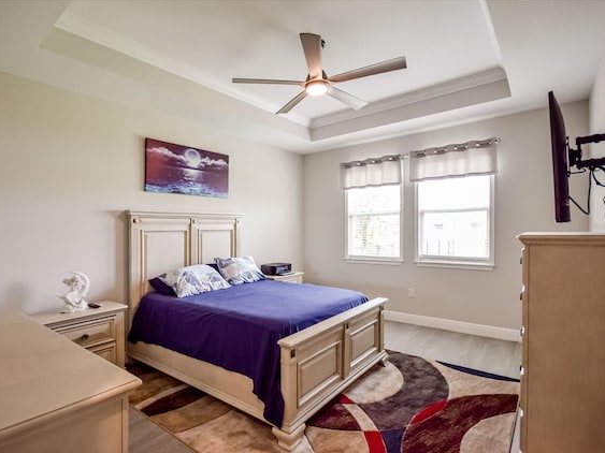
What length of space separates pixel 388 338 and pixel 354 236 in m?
1.65

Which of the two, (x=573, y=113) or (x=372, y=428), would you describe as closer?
(x=372, y=428)

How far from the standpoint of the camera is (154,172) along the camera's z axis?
3358 millimetres

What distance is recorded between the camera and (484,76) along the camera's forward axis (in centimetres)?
333

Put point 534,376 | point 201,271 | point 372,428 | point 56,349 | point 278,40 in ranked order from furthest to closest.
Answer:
point 201,271 → point 278,40 → point 372,428 → point 534,376 → point 56,349

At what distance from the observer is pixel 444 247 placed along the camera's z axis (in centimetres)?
423

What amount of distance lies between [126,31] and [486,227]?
4063 millimetres

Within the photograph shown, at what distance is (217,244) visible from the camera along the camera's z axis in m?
3.92

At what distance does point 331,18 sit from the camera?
2412 millimetres

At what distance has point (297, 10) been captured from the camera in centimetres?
230

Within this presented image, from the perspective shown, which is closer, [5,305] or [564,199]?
[564,199]

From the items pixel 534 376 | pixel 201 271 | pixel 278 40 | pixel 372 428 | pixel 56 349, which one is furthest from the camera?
pixel 201 271

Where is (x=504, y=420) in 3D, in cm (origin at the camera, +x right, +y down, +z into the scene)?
(132, 127, 223)

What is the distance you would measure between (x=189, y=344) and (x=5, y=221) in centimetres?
168

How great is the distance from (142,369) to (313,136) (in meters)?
3.49

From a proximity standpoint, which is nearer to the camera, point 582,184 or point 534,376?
point 534,376

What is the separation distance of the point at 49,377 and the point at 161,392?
1.76 m

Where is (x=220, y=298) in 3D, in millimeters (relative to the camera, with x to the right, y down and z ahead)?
(-692, 613, 2765)

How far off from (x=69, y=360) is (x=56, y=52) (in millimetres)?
2234

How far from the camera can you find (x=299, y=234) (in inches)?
212

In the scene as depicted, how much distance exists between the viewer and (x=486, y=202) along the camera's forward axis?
12.9ft

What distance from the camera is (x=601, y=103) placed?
103 inches

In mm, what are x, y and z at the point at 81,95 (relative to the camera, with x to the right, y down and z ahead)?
(-1966, -1168, 2850)
